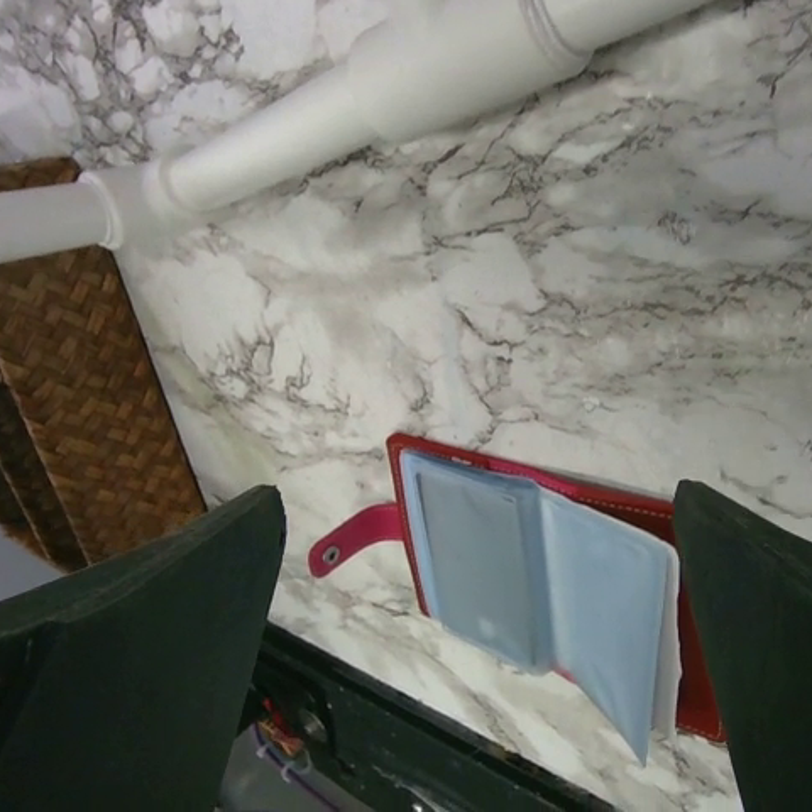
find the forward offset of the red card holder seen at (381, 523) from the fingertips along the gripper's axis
approx. 8.6 cm
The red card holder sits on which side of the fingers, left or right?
left
